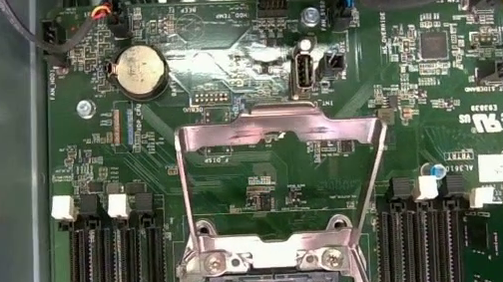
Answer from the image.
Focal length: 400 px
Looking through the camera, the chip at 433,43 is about 16.5 cm away.
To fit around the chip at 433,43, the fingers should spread 1.1 cm.
